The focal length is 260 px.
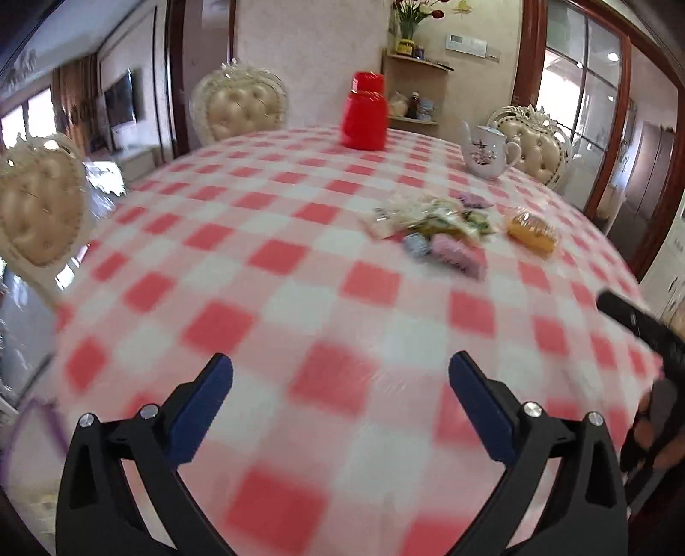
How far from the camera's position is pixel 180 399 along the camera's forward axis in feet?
0.24

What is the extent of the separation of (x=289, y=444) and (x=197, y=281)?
0.642ft

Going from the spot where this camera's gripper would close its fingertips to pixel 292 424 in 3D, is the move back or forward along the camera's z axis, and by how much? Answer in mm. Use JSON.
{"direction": "forward", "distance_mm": 32}

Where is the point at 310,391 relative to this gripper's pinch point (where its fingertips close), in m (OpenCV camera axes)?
(-0.023, 0.047, 0.054)

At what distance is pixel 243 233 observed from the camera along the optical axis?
1.080 ft

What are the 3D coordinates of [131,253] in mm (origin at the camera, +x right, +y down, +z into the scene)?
(-299, -40, 286)

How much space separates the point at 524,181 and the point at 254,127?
1.24m

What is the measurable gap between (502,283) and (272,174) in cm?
46.2

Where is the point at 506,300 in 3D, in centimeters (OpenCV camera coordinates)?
(19.8, 2.2, 27.2)

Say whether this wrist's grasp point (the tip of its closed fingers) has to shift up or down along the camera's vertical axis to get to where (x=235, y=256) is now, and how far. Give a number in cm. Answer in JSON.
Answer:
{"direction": "up", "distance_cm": 6.4}

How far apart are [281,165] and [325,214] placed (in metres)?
0.25

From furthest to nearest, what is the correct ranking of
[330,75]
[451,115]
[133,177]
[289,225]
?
1. [133,177]
2. [451,115]
3. [330,75]
4. [289,225]

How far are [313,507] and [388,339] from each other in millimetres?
150

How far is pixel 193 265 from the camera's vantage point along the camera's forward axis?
276 millimetres

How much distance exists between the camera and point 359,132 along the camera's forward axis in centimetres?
64.4

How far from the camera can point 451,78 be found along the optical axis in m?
1.12

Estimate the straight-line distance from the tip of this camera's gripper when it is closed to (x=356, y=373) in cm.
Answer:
7.8

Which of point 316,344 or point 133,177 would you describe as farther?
point 133,177

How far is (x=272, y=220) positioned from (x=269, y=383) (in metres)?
0.24

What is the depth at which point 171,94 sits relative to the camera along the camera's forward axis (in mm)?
1609

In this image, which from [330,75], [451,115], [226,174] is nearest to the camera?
[226,174]

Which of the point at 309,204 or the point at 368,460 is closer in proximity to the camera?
the point at 368,460

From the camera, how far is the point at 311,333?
223mm

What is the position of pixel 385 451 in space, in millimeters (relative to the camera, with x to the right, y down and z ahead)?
(30, 116, 152)

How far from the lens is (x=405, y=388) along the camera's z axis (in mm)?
189

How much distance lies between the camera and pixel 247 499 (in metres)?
0.12

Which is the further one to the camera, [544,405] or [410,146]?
[410,146]
